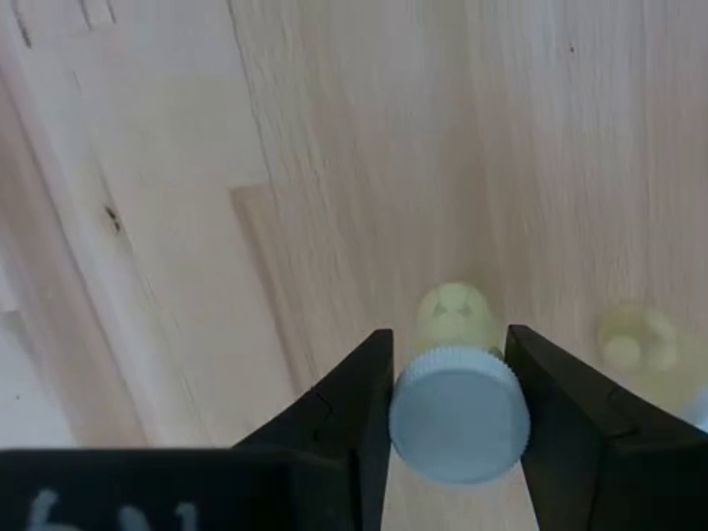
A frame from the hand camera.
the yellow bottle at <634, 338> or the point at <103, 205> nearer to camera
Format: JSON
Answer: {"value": "yellow bottle at <634, 338>"}
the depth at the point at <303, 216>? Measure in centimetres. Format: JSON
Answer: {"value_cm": 15}
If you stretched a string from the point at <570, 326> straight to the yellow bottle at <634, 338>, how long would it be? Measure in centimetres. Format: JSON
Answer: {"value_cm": 2}
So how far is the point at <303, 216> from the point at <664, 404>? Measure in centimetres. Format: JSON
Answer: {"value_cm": 12}
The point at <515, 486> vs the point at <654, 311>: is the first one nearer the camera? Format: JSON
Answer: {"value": false}
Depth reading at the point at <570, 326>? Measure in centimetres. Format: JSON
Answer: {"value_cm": 15}
